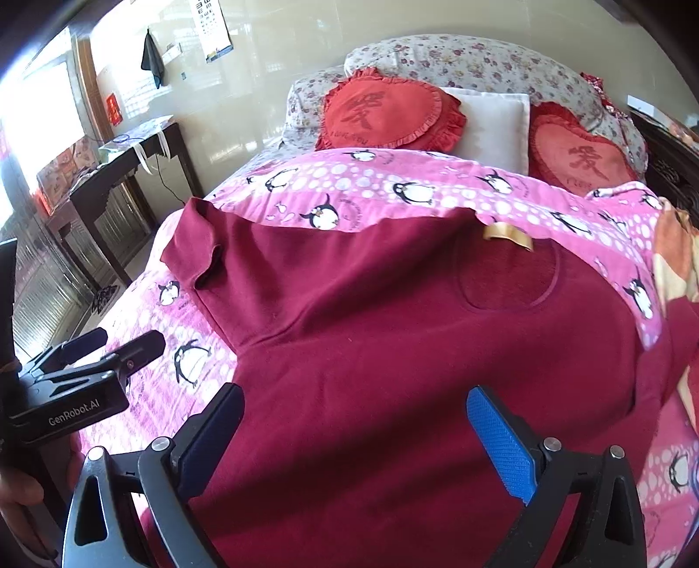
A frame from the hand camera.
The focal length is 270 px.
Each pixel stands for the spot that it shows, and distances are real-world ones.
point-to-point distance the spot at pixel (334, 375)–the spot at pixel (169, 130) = 1767 mm
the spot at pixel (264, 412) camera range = 187 mm
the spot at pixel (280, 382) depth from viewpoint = 197 mm
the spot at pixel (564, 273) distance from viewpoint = 177 mm
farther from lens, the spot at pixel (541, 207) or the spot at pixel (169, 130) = the spot at pixel (169, 130)
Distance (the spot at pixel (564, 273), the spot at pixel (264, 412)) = 272 mm
